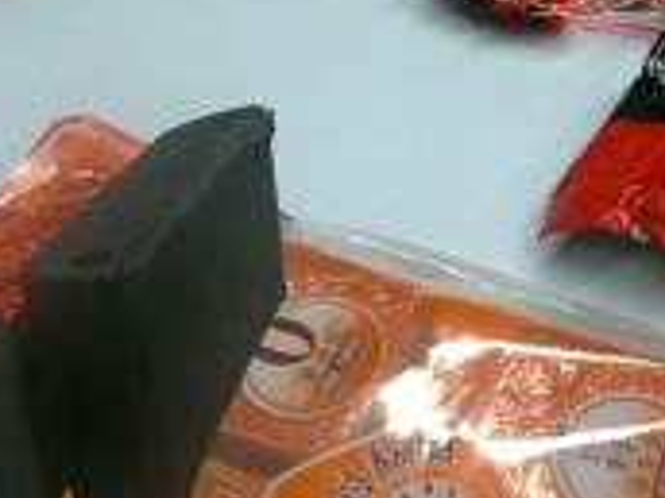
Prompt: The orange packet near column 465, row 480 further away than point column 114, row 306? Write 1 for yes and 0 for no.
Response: 1

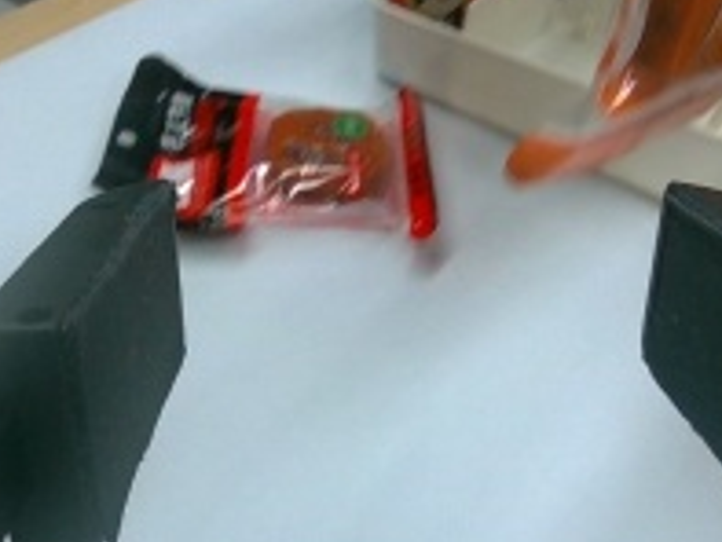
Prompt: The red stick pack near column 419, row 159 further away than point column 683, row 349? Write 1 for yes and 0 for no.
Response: 1

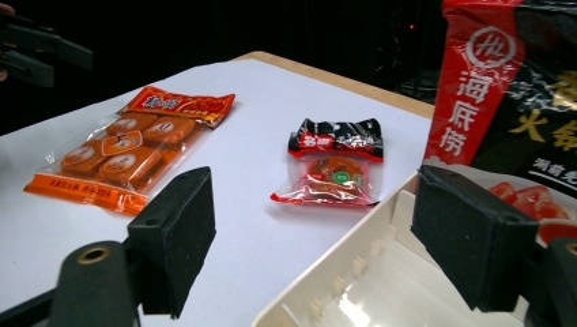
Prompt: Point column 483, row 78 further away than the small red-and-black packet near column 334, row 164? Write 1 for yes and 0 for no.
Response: 0

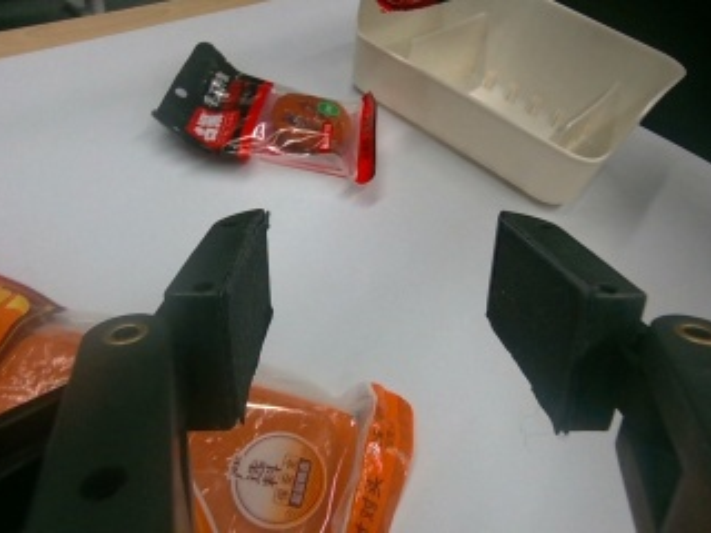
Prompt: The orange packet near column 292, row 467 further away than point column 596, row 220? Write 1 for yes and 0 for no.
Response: 0

